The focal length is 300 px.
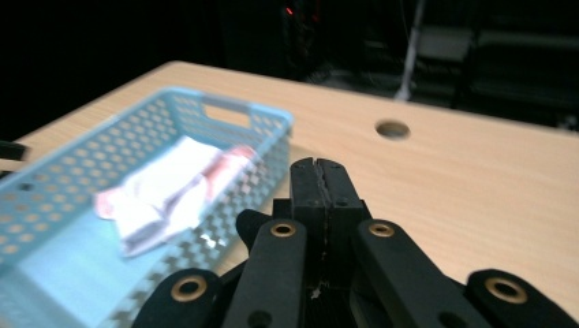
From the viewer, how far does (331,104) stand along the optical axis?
0.510m

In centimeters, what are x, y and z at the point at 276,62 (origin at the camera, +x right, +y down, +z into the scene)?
(-7.3, -59.5, 174.0)

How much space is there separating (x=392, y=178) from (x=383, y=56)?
6.538 ft

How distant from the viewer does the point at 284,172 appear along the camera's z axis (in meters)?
0.367

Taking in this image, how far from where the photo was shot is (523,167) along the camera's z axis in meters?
0.365

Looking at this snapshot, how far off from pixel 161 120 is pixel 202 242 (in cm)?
23.8

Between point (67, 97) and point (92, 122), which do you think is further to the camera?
point (67, 97)

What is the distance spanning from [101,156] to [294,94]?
32.4 cm

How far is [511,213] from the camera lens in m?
0.315

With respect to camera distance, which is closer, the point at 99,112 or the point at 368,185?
the point at 368,185

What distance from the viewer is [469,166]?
0.373 meters

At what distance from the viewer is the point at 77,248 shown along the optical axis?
0.317 meters

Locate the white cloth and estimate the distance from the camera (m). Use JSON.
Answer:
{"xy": [164, 192], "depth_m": 0.337}

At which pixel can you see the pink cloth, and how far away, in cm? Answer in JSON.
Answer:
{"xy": [234, 160], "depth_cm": 38.5}

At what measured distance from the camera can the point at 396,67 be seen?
202.5 centimetres

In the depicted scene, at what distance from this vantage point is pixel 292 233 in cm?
7.0

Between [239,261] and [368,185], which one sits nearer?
[239,261]

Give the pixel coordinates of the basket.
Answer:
(226, 111)

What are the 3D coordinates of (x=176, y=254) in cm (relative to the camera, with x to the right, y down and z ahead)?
(-8.5, 6.9, 22.4)

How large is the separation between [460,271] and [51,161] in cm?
42.3
